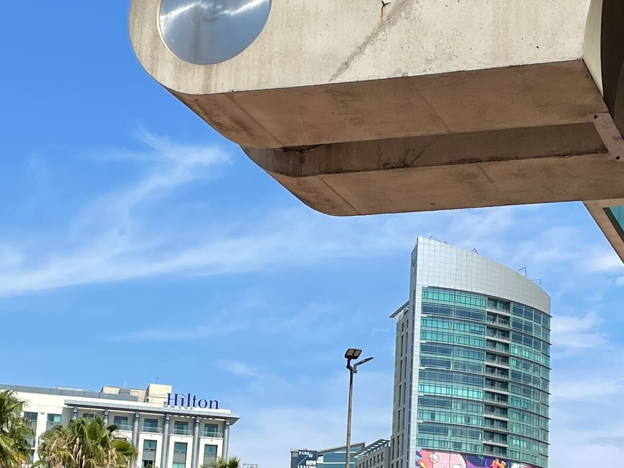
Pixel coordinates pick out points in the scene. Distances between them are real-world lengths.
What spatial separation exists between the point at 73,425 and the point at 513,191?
5101cm

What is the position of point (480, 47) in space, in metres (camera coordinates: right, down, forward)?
(0.60, -0.65, 4.36)

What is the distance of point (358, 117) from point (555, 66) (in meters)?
0.83

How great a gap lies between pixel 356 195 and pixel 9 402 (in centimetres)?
4582

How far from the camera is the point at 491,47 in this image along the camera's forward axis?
4.34 m

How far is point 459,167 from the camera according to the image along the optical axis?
5.06 meters

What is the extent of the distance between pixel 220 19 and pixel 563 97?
1.33m

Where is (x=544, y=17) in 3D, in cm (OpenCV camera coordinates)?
(81, -75, 430)

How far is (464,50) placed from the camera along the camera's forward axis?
14.3 ft

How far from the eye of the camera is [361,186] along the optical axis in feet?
17.4

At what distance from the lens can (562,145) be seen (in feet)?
15.9

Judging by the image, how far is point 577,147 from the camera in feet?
15.8

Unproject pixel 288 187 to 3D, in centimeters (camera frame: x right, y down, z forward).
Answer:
(-10, -20, 536)

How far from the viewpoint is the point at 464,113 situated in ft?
15.1

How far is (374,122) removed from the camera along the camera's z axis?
15.5 feet

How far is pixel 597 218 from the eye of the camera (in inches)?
300

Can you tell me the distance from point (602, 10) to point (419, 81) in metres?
0.69
